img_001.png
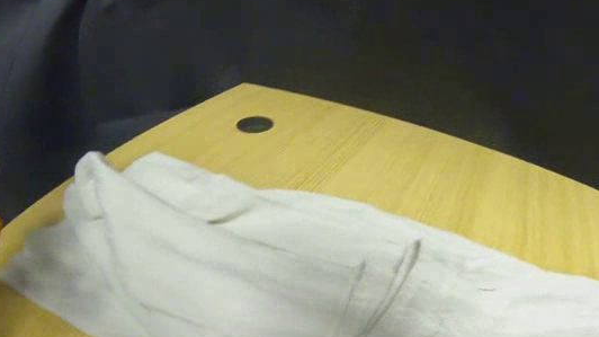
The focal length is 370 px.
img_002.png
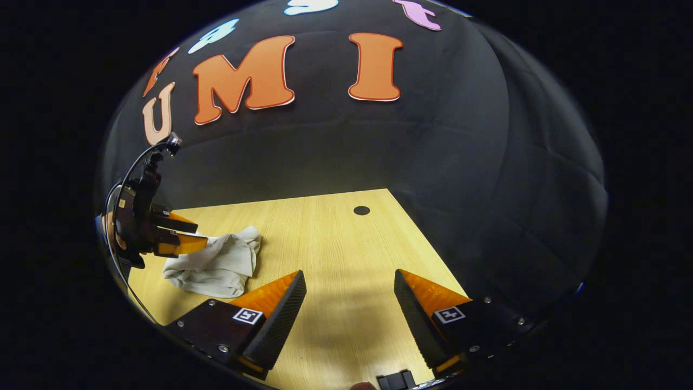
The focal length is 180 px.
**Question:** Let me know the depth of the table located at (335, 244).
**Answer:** Around 43.7cm.

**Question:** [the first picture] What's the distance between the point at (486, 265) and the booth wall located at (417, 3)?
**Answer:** They're about 37.0cm apart.

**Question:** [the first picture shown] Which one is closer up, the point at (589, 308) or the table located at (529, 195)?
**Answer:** The point at (589, 308), by the look of it.

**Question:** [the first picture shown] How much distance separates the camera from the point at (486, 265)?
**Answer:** 28.7cm from the camera.

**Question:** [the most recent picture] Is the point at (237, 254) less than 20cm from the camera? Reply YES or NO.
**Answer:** NO.

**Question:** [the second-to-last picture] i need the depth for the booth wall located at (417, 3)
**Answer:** I'd estimate 40.9cm.

